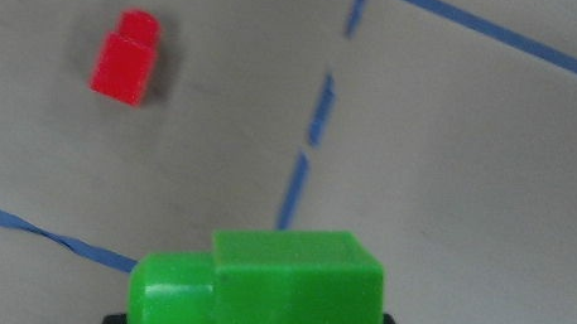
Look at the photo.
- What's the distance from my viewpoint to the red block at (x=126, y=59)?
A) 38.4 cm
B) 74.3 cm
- A
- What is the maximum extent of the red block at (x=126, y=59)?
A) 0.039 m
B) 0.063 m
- B
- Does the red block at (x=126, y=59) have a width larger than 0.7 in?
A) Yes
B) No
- A
